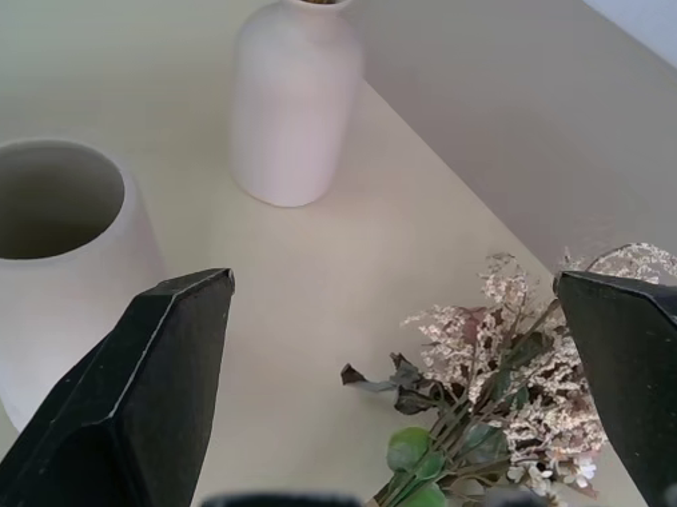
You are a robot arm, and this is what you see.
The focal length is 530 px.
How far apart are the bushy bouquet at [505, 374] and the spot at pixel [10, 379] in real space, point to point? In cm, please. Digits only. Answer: 20.9
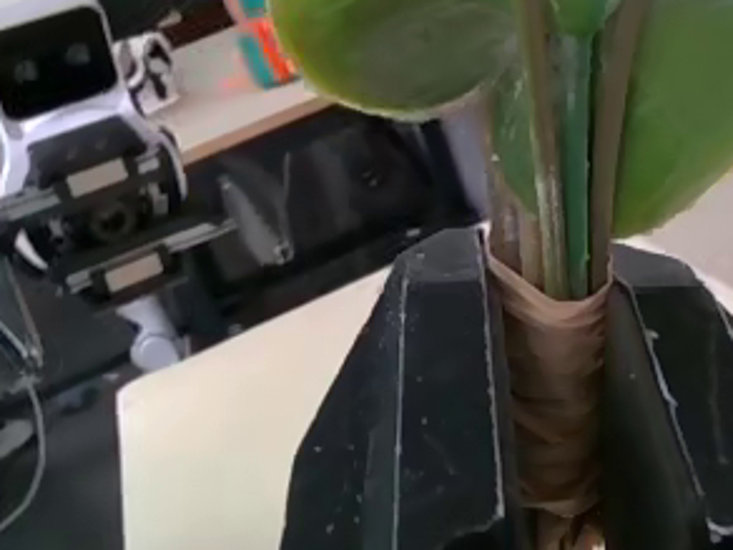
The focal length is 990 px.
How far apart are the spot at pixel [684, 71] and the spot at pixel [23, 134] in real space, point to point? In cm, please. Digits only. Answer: 30.7
